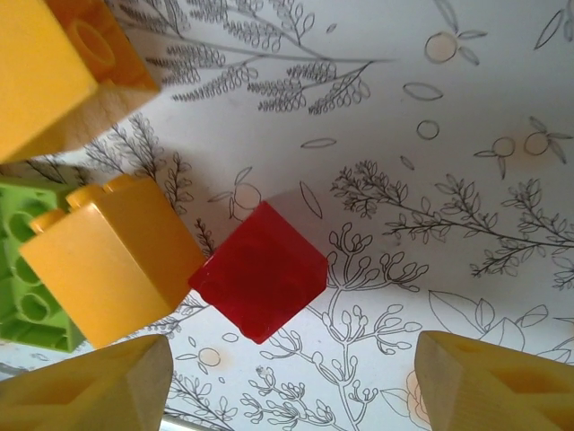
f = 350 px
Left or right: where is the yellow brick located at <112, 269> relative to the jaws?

Left

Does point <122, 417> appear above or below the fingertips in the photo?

Below

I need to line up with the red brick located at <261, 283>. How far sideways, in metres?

Left 0.009m

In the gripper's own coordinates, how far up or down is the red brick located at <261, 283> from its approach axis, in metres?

Up 0.010m

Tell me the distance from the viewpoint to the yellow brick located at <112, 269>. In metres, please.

0.101m

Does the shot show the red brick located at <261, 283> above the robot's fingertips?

Yes

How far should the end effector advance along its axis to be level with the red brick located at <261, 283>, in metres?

0.016m

